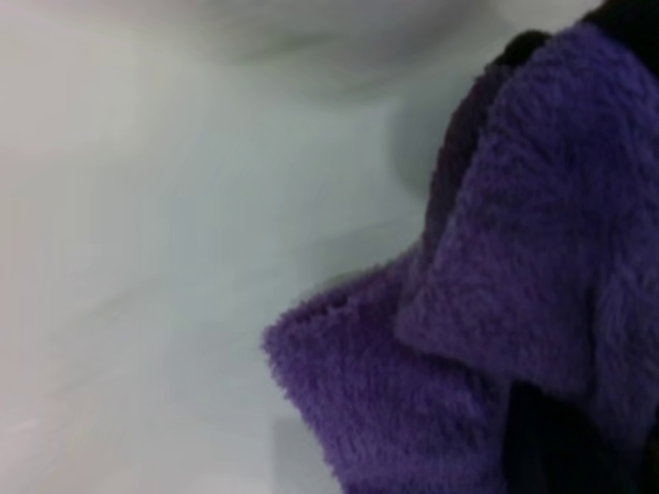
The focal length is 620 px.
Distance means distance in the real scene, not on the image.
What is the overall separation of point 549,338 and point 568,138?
0.106 ft

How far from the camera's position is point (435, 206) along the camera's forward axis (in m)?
0.108

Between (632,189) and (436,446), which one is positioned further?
(436,446)

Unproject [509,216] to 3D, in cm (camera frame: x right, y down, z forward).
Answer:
(2.9, -0.6, 9.9)

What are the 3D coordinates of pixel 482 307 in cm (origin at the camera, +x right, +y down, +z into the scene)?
(2.6, 0.9, 10.3)

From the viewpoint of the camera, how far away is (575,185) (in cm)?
9.6

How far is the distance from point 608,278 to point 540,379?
0.073 feet

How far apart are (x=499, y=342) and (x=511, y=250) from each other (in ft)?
0.053

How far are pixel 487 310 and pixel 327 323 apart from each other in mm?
30

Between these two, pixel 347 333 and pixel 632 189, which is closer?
pixel 632 189

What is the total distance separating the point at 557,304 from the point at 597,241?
0.039ft

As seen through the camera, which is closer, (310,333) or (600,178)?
(600,178)

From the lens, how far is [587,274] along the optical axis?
0.099m

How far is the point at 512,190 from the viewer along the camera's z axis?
97 mm

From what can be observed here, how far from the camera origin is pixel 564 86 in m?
0.093

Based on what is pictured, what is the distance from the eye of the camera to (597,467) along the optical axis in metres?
0.092

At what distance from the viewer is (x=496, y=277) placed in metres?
0.101

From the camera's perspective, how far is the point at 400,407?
0.387 feet

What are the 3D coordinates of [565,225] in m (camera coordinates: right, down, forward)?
(0.038, -0.004, 0.098)

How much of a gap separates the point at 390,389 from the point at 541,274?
0.036m

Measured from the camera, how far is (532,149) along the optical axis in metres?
0.095
